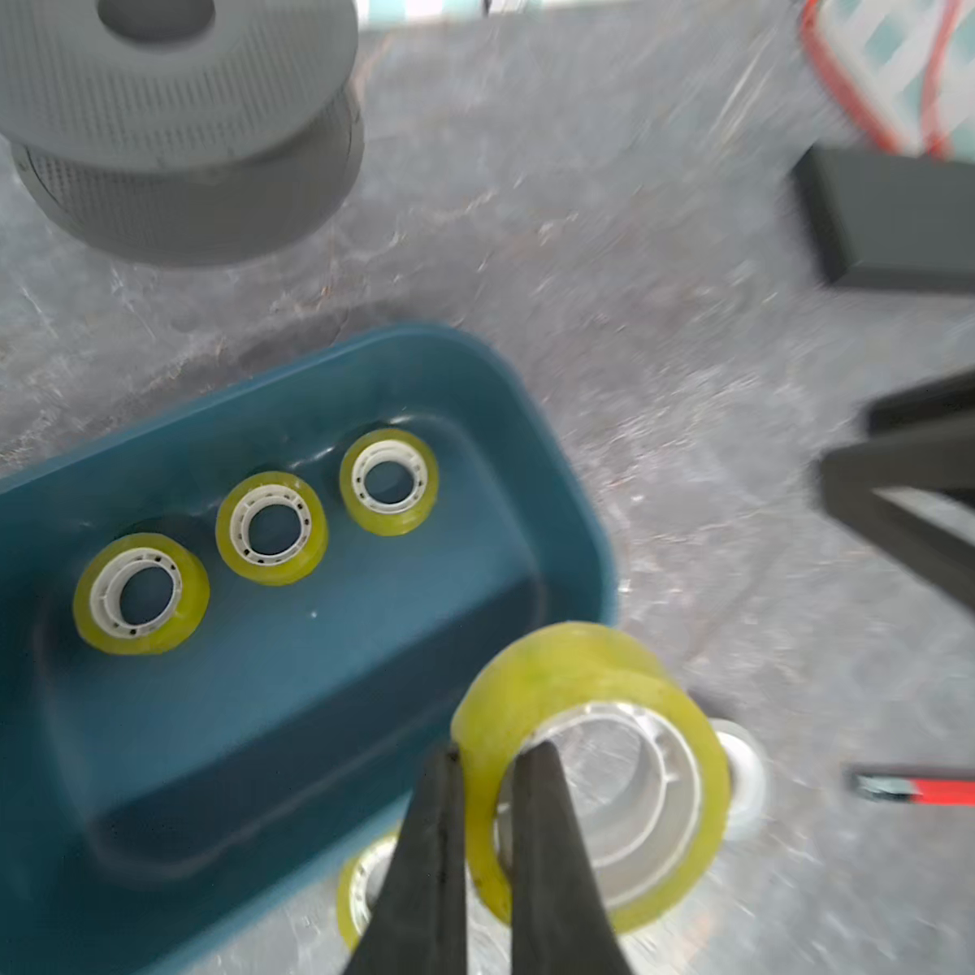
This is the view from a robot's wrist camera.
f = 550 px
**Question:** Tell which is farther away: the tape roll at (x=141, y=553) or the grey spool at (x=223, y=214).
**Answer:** Ranking the tape roll at (x=141, y=553) and the grey spool at (x=223, y=214) by depth, the farther comes out as the grey spool.

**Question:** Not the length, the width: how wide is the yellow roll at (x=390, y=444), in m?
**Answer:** To fit around the yellow roll at (x=390, y=444), the fingers should spread 0.048 m.

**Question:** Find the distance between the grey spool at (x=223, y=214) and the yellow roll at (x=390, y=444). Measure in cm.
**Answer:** The estimated distance from the yellow roll at (x=390, y=444) to the grey spool at (x=223, y=214) is 17.0 cm.

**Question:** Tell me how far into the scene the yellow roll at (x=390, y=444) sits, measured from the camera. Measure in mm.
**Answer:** The distance between the lens and the yellow roll at (x=390, y=444) is 274 mm.

